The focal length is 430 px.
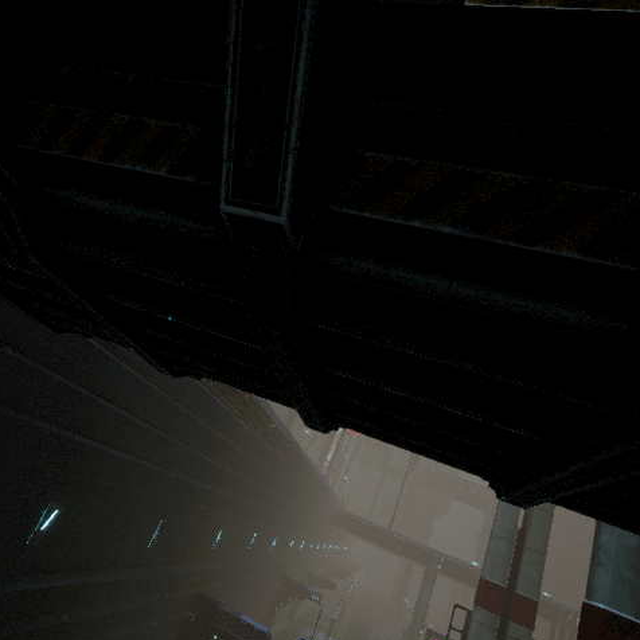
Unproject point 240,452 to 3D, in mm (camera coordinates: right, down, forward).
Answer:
(-3500, 5781, 18179)

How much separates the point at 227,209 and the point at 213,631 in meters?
20.8

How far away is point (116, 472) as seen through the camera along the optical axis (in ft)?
34.7

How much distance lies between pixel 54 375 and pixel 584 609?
11.7 metres

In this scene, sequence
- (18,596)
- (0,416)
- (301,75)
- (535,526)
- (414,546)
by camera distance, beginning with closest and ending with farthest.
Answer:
(301,75)
(0,416)
(18,596)
(535,526)
(414,546)

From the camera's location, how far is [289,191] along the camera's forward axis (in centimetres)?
131

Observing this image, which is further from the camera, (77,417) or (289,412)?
(289,412)

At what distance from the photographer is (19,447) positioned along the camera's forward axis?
7676 millimetres

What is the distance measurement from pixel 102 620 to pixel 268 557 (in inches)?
751

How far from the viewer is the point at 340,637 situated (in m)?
44.5

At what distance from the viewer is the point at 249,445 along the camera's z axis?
1903 cm

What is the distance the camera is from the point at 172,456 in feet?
42.6

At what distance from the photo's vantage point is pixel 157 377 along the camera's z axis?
442 inches

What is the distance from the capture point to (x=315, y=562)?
166 ft

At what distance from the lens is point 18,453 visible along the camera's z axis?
7.68 metres

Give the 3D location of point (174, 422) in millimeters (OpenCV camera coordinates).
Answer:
(-4411, 3123, 12564)

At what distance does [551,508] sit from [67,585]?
1841cm

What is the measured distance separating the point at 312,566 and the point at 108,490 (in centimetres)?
4637

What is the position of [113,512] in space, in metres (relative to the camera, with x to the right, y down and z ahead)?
(-5.67, 5.31, 11.22)

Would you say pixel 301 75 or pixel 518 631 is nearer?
pixel 301 75

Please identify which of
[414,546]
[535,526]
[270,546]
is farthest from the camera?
[414,546]

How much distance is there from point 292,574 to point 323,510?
8859mm

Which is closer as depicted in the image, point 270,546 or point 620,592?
point 620,592
